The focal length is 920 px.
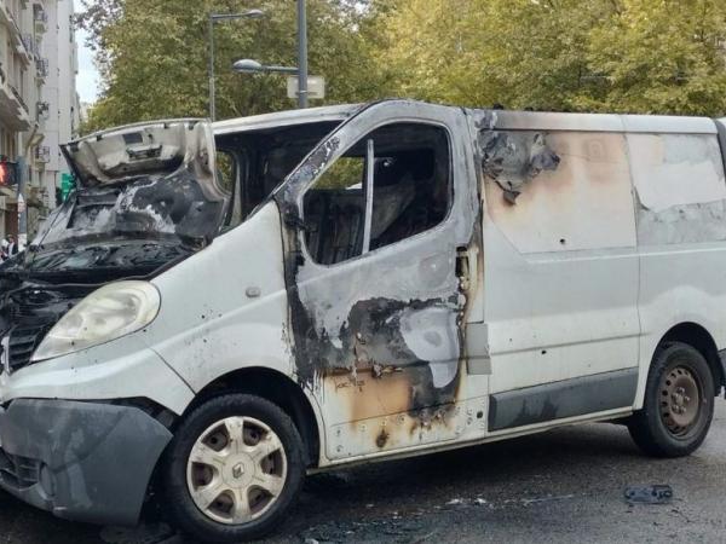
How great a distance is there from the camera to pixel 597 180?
5.61 metres

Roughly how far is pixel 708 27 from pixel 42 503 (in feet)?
76.7

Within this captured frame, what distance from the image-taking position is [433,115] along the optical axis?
503 centimetres

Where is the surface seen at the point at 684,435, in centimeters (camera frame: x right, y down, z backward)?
(215, 110, -621)

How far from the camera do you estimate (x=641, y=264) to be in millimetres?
5780

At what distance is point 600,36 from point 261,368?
21173 millimetres

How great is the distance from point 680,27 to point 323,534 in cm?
2202

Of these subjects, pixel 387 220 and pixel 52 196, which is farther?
pixel 52 196

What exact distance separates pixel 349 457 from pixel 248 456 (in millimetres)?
561

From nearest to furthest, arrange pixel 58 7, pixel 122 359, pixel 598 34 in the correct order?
1. pixel 122 359
2. pixel 598 34
3. pixel 58 7

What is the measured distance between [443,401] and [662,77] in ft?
66.5

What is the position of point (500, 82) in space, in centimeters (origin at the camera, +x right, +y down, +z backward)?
(399, -550, -2688)

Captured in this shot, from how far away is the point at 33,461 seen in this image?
399 cm

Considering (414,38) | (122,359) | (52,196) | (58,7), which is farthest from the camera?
(58,7)

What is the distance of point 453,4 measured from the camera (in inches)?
1207

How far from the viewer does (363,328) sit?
464cm

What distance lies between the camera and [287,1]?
31.0m

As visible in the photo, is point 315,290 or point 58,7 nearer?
point 315,290

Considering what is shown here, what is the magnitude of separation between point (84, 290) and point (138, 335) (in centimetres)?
56

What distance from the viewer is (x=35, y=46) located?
163ft

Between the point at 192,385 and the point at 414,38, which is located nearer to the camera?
the point at 192,385

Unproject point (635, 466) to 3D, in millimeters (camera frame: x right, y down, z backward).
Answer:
(1760, 1253, -5975)

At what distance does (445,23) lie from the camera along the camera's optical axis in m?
30.7
